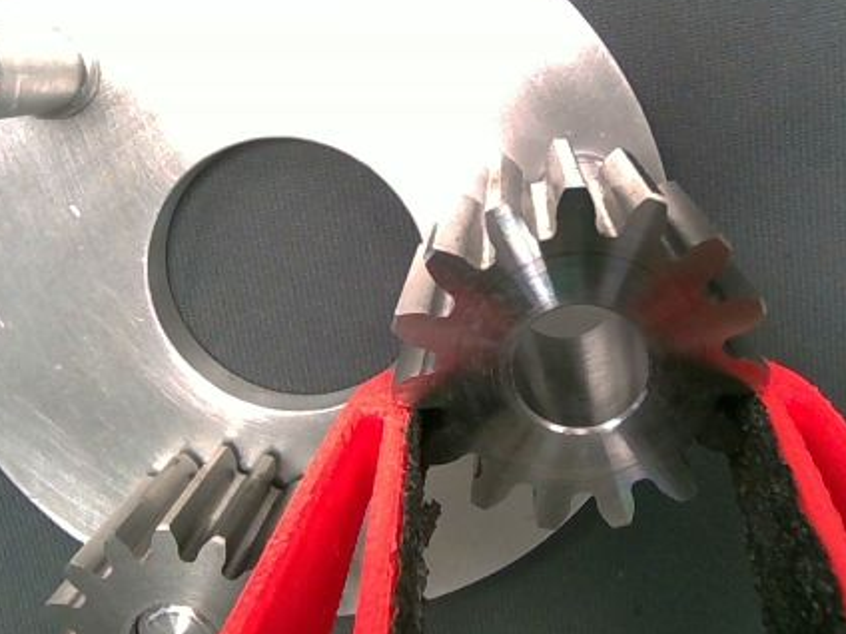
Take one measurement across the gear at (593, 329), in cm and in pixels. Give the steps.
Actual size ~ 3.7 cm
Edges: (436, 432), (727, 243)
Size in the image = sqrt((727 - 436)**2 + (432 - 243)**2) = 347 px
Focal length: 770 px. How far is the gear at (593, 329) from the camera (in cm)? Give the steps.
Distance from the camera = focal length * actual size / size in the image = 770 * 3.7 / 347 = 8.2 cm
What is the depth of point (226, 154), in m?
0.135
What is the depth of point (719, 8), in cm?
13.0
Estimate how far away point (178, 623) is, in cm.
11.9
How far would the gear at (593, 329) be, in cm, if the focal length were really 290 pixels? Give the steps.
Distance from the camera = focal length * actual size / size in the image = 290 * 3.7 / 347 = 3.1 cm
